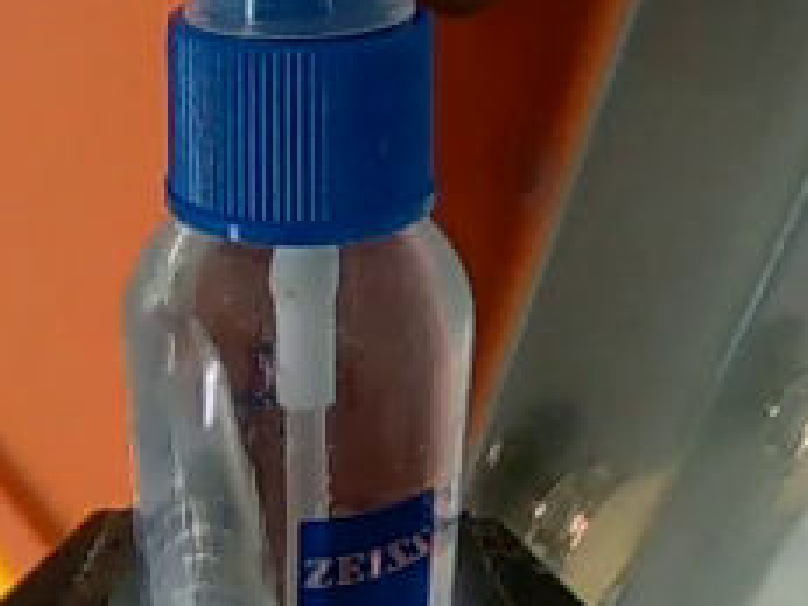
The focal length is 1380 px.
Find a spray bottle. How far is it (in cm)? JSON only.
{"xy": [295, 324], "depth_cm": 12.0}
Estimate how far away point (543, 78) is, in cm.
20.7
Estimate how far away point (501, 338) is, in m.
0.228
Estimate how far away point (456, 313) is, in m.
0.129
